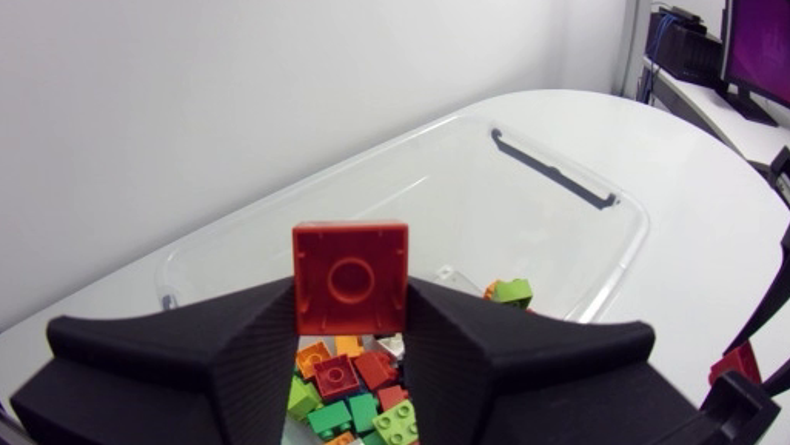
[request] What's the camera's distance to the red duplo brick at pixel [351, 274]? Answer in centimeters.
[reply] 9.6 cm, roughly.
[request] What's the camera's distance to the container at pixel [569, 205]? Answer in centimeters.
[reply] 23.1 cm, roughly.
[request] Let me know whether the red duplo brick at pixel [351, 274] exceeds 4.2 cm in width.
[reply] No
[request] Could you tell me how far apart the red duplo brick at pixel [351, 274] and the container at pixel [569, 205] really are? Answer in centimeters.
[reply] About 21.6 cm.
